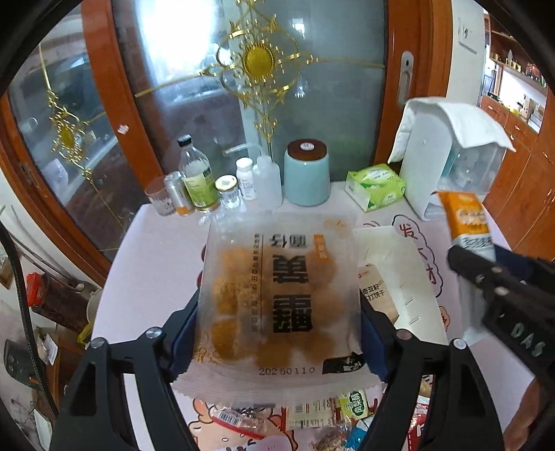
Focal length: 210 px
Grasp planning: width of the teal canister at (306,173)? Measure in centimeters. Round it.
10
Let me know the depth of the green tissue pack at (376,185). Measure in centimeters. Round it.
45
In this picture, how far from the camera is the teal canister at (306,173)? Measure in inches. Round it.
17
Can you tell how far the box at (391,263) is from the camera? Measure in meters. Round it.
0.38
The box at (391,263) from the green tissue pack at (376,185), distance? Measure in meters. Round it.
0.18
